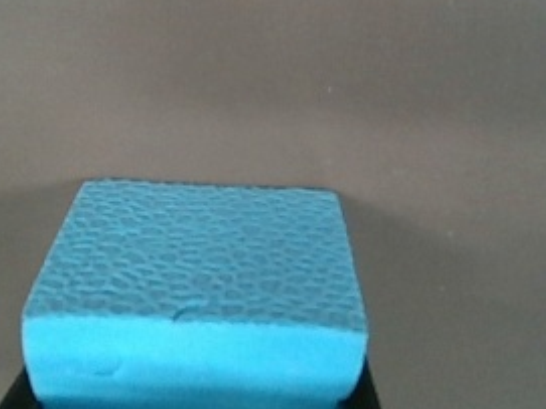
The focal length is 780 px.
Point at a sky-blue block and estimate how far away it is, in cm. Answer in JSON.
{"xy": [194, 323], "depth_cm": 13.2}
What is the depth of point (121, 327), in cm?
13.2
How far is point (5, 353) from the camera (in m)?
0.20
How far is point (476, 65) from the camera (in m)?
0.17
